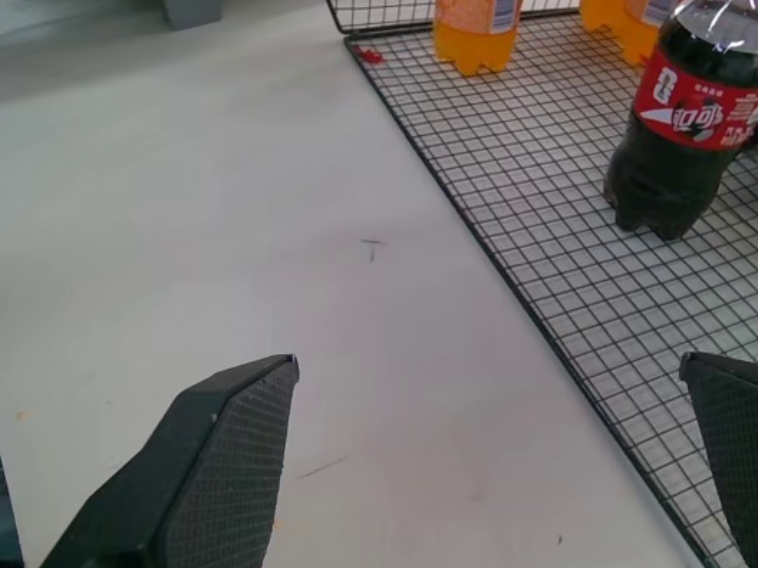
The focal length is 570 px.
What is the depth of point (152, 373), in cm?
24.0
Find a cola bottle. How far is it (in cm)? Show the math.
Pixel: (691, 109)
Endpoints: (640, 84), (754, 127)
Span in the image = sqrt((754 - 640)^2 + (127 - 84)^2) = 122 px
True span ≈ 5.8 cm
Depth = focal length * true span / span in the image = 570 * 5.8 / 122 = 27.1 cm
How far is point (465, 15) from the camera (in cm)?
38.0
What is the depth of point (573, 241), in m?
0.32
